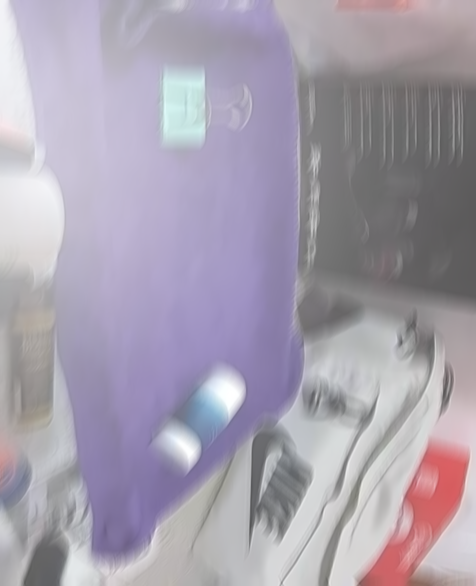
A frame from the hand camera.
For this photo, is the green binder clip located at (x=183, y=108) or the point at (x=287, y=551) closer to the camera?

Of the green binder clip located at (x=183, y=108) and the point at (x=287, y=551), the camera is closer to the green binder clip located at (x=183, y=108).

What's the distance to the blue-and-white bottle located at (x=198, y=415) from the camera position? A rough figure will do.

The picture puts the blue-and-white bottle located at (x=198, y=415) at a depth of 300 millimeters.

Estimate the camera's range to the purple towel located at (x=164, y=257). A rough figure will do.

The purple towel located at (x=164, y=257) has a depth from the camera of 265 millimeters.

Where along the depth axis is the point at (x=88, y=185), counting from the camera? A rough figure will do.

The range from the camera to the point at (x=88, y=185) is 167 millimeters.

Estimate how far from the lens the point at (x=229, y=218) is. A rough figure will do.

From the viewpoint of this photo, the point at (x=229, y=218) is 320 millimeters away.

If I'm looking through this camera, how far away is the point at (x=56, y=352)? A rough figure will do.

From where the picture was taken, the point at (x=56, y=352) is about 211 millimeters away.

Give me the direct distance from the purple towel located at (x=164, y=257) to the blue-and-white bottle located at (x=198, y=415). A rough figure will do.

The purple towel located at (x=164, y=257) and the blue-and-white bottle located at (x=198, y=415) are 120 millimeters apart.

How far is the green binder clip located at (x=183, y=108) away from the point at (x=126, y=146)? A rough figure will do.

Going straight from the green binder clip located at (x=183, y=108) to the point at (x=126, y=146) covers 45 millimeters.

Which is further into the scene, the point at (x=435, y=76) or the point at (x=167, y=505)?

Looking at the point at (x=435, y=76) and the point at (x=167, y=505), the one further back is the point at (x=435, y=76).

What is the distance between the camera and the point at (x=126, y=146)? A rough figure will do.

The estimated depth of the point at (x=126, y=146) from the camera is 216 millimeters.

